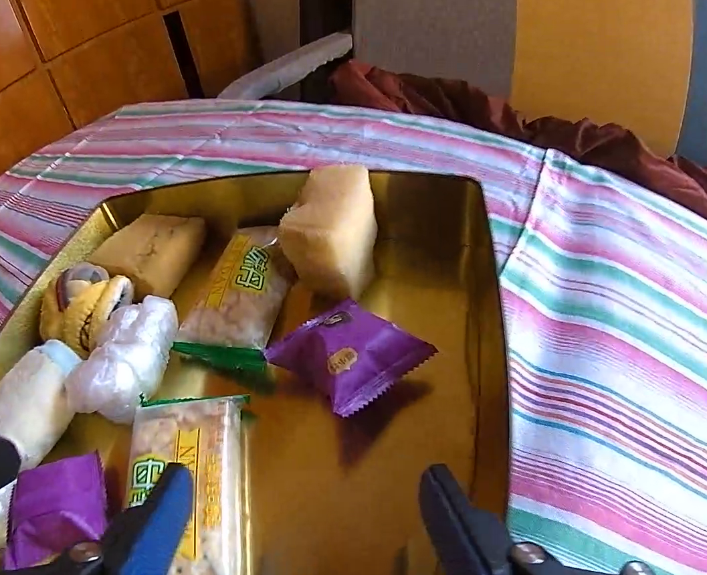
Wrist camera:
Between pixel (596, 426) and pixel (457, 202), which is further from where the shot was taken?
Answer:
pixel (457, 202)
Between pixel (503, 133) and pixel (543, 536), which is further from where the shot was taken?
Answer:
pixel (503, 133)
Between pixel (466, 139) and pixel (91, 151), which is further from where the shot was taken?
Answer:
pixel (91, 151)
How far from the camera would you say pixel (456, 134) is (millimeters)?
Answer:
approx. 385 mm
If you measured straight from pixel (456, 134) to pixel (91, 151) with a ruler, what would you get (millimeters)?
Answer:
approx. 520 mm
